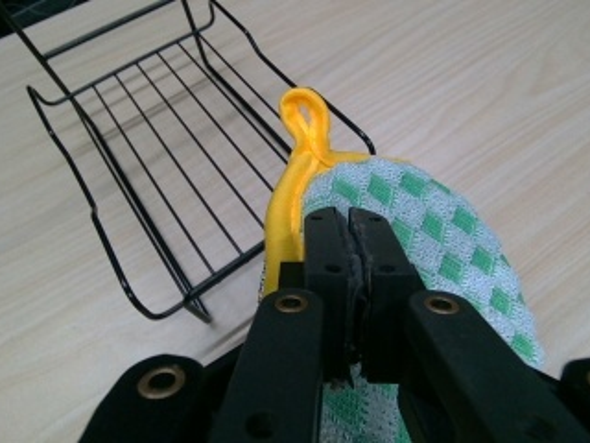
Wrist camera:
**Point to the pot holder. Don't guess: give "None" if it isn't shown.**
(x=415, y=222)

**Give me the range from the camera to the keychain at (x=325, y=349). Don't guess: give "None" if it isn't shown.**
None

